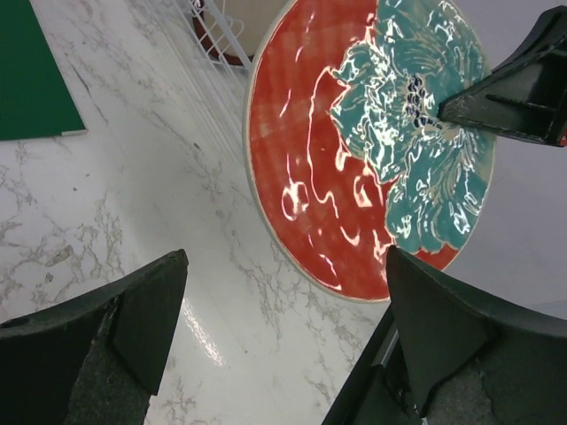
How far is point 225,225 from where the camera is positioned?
0.45 meters

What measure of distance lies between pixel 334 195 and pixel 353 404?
1.190ft

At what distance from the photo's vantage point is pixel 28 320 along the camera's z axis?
0.08 meters

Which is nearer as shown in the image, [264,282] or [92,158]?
[92,158]

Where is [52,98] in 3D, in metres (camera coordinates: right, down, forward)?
(-0.240, -0.117, 0.349)

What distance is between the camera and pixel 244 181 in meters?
0.52

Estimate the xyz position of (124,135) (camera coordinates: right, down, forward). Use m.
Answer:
(-0.194, -0.093, 0.408)

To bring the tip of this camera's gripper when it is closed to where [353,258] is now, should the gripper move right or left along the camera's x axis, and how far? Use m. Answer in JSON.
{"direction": "right", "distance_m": 0.045}

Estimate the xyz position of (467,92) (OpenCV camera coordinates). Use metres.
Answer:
(0.134, -0.091, 0.257)

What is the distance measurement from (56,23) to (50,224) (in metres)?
0.27

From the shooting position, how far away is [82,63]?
1.361 ft

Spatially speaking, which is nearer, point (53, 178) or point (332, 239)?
point (332, 239)

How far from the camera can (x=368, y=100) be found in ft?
0.77

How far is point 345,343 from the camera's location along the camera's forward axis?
1.672 feet

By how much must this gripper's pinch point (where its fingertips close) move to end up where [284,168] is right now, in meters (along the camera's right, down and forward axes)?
(0.000, -0.045, 0.051)

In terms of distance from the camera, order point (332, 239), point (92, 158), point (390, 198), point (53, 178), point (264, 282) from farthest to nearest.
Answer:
1. point (264, 282)
2. point (92, 158)
3. point (53, 178)
4. point (390, 198)
5. point (332, 239)

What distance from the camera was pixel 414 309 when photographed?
0.375ft

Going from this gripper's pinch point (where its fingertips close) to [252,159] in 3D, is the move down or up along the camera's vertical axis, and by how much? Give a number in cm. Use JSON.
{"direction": "up", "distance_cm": 4.7}

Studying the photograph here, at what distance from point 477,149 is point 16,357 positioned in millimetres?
304

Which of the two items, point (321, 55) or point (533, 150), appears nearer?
point (321, 55)

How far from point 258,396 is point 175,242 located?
0.19 m

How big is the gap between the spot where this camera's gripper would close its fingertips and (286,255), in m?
0.05

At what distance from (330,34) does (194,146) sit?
31.9 cm

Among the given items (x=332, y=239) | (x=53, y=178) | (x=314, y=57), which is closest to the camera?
(x=314, y=57)

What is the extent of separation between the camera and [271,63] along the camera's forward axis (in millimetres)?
183

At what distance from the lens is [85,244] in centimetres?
31.7

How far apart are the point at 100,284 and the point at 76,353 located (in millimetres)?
269
